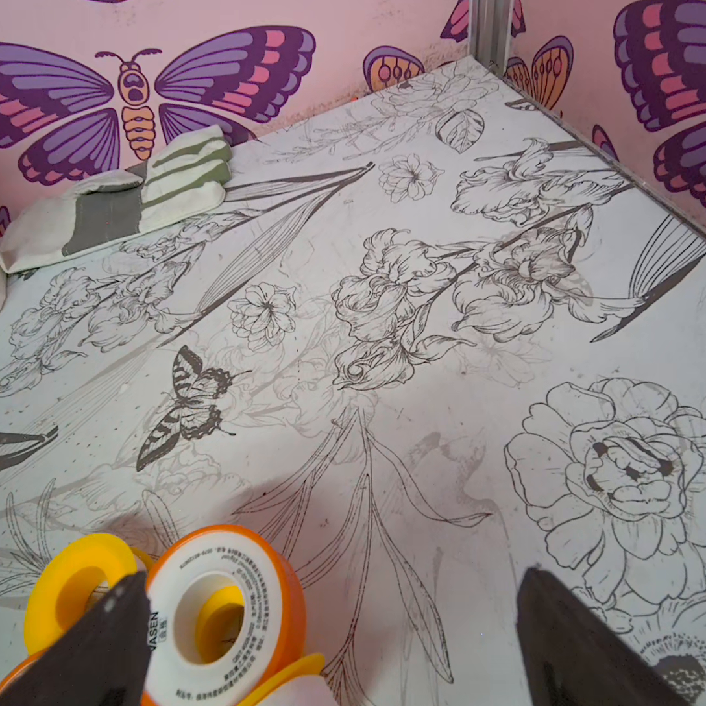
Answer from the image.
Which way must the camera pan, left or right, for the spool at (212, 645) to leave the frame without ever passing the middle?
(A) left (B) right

(B) right

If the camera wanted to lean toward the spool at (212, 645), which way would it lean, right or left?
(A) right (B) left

(B) left

